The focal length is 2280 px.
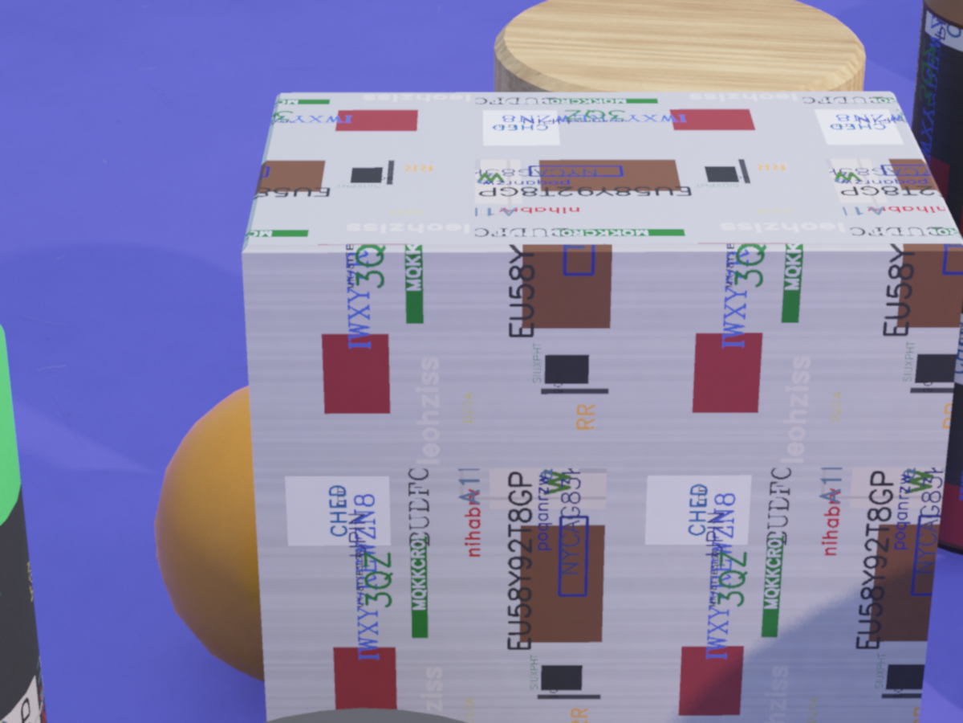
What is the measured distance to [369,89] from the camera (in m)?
0.830

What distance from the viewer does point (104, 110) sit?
812 mm

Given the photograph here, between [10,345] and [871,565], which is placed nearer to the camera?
[871,565]

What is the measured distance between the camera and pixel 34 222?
2.367 ft

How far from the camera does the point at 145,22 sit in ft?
2.949

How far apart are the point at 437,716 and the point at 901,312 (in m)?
0.086

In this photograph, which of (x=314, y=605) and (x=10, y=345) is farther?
(x=10, y=345)

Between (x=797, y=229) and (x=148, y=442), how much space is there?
0.306m

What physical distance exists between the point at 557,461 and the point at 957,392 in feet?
0.706

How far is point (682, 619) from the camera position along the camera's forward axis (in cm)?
34.2

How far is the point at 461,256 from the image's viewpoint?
1.034 feet

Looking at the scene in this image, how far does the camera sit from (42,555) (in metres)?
0.543

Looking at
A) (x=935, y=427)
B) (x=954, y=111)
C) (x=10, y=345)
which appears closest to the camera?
(x=935, y=427)

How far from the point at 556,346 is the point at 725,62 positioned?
0.148 meters

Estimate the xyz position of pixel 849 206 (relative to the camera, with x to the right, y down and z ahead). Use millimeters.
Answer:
(53, -22, 327)

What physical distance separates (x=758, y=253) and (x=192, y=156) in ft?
1.575

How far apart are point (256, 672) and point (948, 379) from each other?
0.199 meters

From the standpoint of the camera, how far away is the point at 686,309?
319 millimetres

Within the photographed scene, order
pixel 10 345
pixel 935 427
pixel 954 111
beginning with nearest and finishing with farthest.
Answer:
pixel 935 427
pixel 954 111
pixel 10 345

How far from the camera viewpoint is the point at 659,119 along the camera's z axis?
1.176 feet

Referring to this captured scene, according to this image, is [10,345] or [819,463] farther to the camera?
[10,345]

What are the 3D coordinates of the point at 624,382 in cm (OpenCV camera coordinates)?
(2.0, 0.3, 32.4)

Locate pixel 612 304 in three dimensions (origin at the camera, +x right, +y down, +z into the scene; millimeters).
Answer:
(18, -8, 318)
